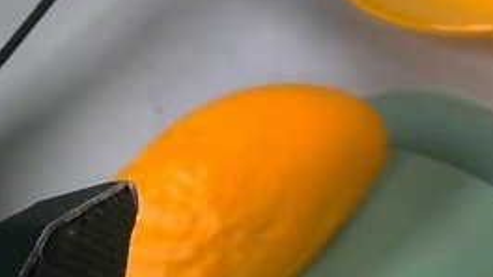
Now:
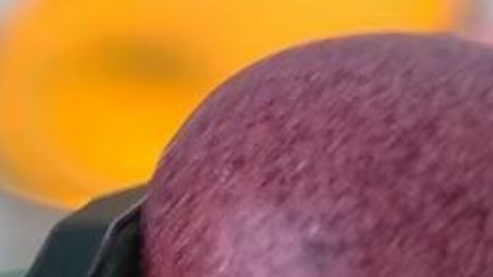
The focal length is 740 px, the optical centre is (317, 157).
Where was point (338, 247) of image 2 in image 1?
moved
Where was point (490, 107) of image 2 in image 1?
moved
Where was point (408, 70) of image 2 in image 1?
moved
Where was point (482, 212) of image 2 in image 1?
moved
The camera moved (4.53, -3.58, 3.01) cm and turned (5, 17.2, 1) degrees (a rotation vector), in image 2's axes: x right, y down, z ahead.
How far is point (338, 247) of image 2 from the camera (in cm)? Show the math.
Same point in image 1: it moved, so can't triangulate
Depth by eye ≈ 6.9 cm
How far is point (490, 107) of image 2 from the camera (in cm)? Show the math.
Same point in image 1: it moved, so can't triangulate
Depth by eye ≈ 7.6 cm
